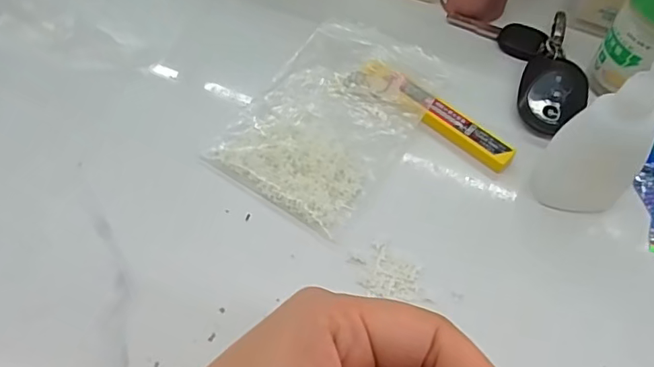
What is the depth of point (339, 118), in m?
0.290
